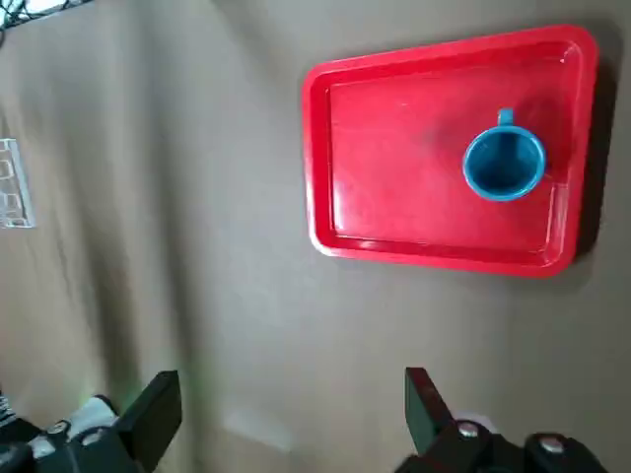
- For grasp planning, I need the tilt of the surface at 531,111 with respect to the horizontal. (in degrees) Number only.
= 0
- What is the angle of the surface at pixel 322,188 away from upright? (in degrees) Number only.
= 29
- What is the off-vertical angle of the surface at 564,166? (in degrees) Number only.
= 21
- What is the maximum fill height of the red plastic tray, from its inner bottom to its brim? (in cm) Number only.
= 3.1
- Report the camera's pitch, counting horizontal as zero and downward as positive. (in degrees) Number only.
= 58
